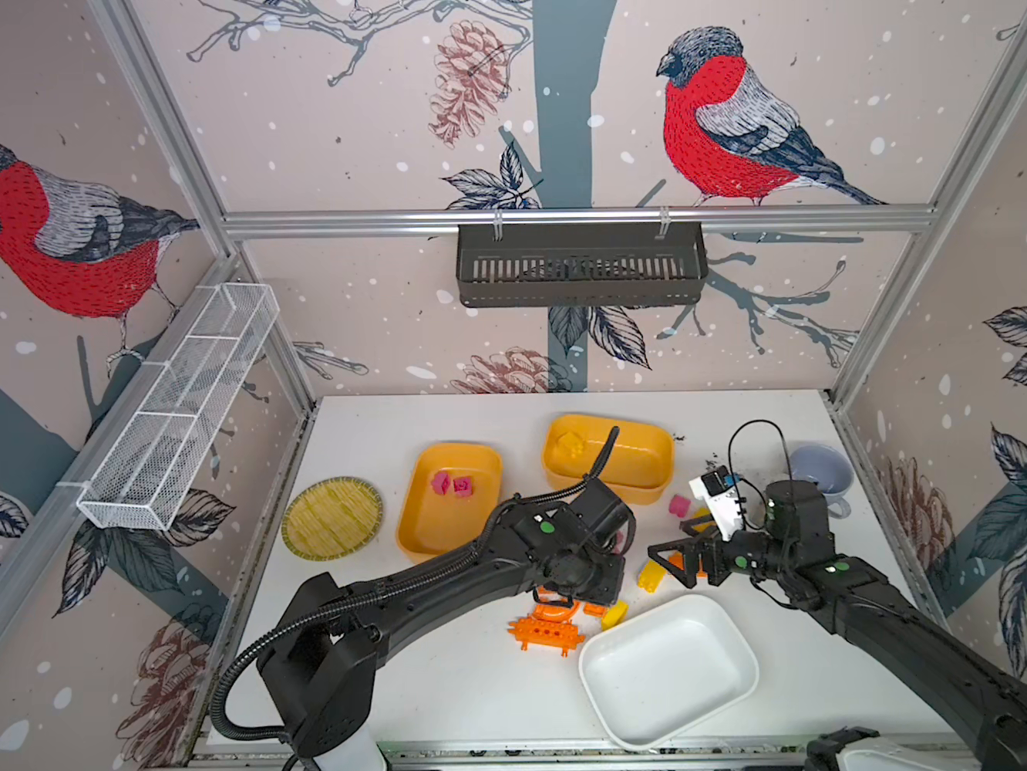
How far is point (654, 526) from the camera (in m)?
1.051
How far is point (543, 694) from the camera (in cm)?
84.5
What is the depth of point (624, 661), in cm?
87.0
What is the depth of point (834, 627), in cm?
60.2
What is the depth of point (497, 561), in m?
0.538
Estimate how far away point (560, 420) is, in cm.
115.8
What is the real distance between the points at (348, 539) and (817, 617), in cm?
75.4
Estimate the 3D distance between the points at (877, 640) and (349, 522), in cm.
84.8
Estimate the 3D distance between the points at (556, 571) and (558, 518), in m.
0.081
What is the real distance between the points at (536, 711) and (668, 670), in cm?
20.9
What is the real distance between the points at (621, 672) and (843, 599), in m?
0.380
